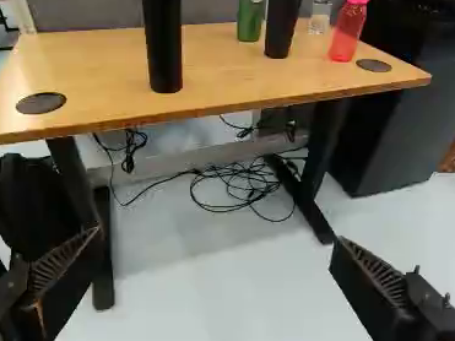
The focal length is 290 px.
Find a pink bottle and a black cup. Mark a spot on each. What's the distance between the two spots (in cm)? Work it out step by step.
Pink bottle: at (350, 26), depth: about 76.2 cm
Black cup: at (283, 23), depth: about 76.2 cm
Offset in the image plane: about 17.4 cm
Depth offset = 76.2 - 76.2 = 0.0 cm
Straight-line distance = sqrt(offset in the image plane^2 + depth offset^2) = sqrt(17.4^2 + 0.0^2) = 17.4 cm
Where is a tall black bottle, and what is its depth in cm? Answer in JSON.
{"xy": [164, 38], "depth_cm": 56.9}
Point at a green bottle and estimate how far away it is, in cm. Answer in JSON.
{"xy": [252, 5], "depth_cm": 86.1}
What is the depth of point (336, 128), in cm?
108.4
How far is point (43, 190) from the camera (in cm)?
92.4
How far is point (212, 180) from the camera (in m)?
1.452
